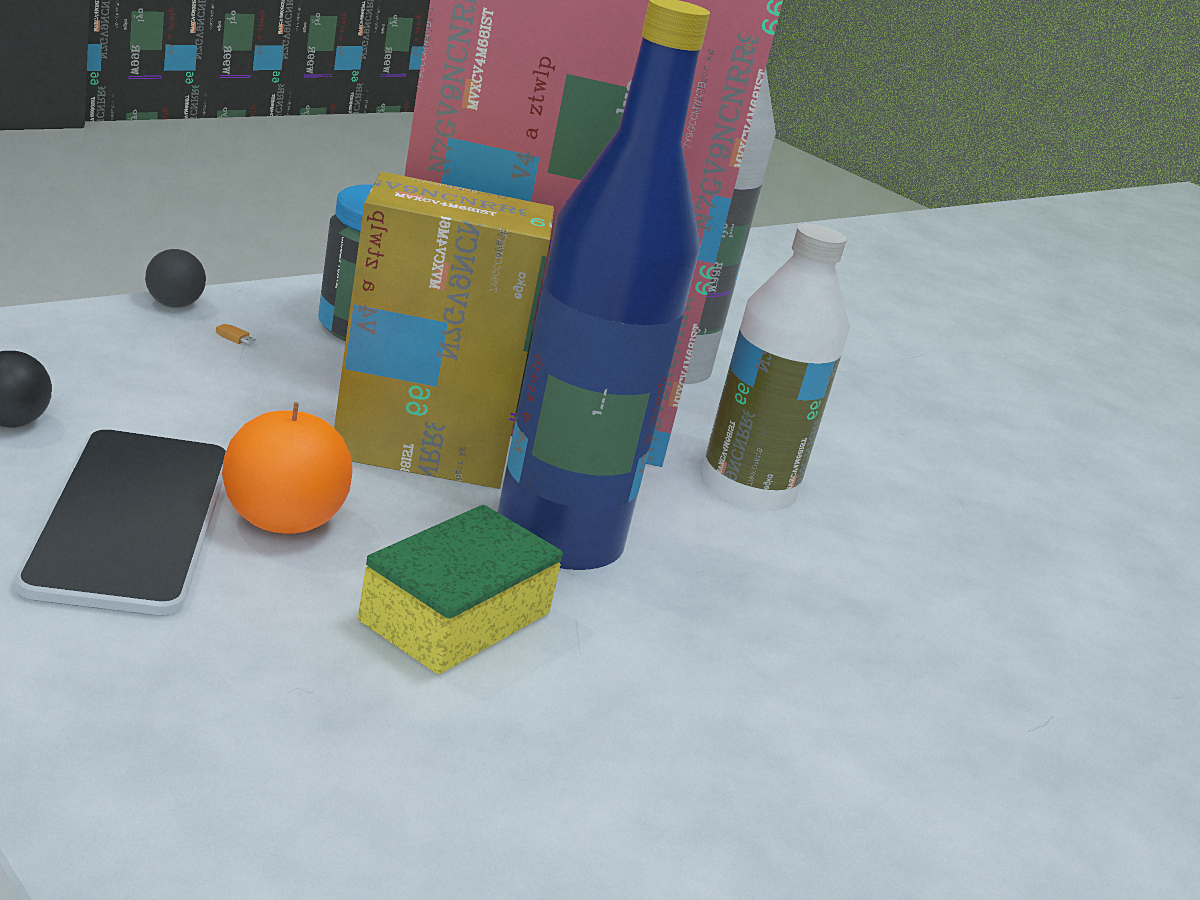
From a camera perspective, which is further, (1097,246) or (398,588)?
(1097,246)

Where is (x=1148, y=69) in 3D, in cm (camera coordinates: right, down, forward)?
(143.9, -99.8, 374.7)

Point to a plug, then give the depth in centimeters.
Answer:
(234, 334), 95.0 centimeters

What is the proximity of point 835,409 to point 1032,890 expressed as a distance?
48.0 centimetres

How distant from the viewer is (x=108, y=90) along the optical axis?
3429mm

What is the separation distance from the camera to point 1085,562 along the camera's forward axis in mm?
926

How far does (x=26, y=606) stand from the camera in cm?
66.6

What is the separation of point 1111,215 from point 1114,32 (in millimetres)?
2324

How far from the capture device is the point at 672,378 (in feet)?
2.924

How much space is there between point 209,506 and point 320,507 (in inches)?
2.53

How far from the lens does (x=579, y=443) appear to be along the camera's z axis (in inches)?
29.68

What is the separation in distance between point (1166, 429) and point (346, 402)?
0.693m

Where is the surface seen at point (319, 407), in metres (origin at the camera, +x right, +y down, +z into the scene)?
(-0.176, -0.027, 0.897)

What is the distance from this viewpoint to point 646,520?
0.856 metres

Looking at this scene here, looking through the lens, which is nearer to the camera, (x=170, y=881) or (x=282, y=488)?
(x=170, y=881)

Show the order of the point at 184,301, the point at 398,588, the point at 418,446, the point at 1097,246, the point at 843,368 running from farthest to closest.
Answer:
the point at 1097,246 > the point at 843,368 > the point at 184,301 > the point at 418,446 > the point at 398,588

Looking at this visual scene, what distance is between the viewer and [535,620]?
73.7 cm

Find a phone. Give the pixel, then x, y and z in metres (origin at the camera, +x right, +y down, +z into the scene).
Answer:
(126, 525), at (-0.241, 0.038, 0.726)

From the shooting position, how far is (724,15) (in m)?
0.790
